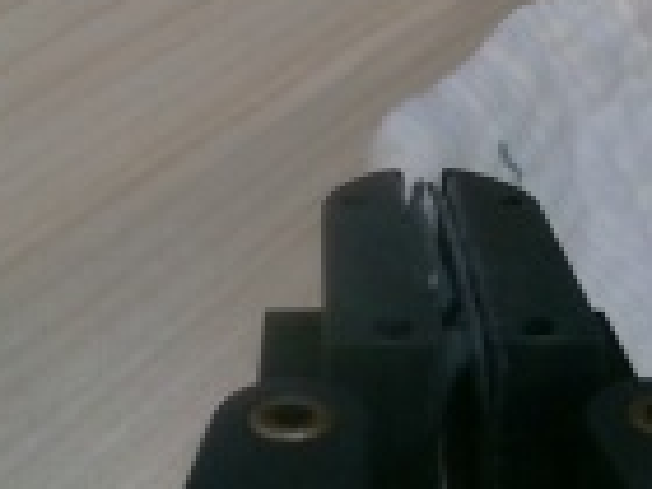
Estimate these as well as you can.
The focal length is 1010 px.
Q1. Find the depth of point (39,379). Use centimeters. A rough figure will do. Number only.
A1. 16

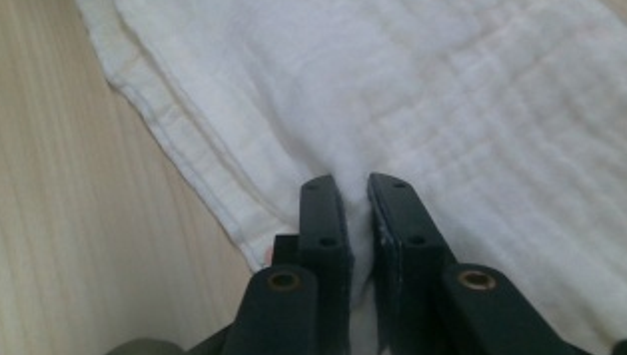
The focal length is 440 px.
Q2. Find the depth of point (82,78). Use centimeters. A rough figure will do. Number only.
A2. 15

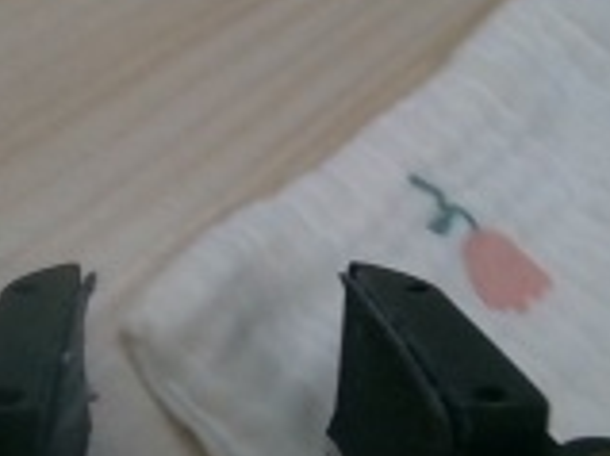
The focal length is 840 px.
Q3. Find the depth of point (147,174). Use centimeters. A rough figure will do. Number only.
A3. 13

